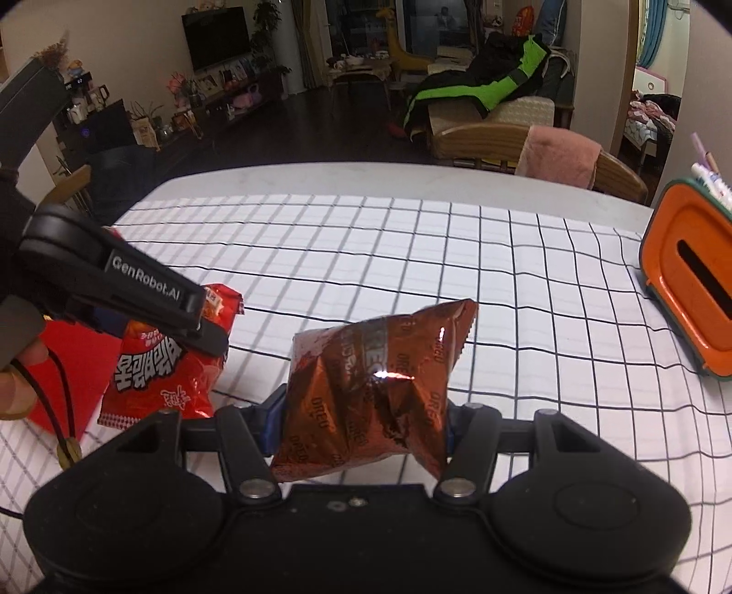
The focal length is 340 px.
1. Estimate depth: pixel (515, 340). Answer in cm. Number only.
27.1
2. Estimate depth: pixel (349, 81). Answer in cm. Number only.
271.1
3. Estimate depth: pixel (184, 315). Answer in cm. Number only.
12.9
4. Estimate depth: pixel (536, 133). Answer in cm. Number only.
52.6
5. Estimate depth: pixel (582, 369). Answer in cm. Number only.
24.3
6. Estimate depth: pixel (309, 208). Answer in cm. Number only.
43.9
